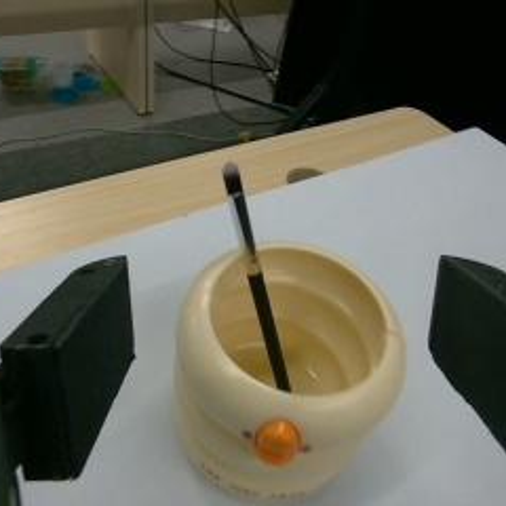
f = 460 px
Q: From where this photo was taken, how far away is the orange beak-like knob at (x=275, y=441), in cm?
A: 16.6 cm
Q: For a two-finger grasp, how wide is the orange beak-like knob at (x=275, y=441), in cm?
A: 1.7 cm
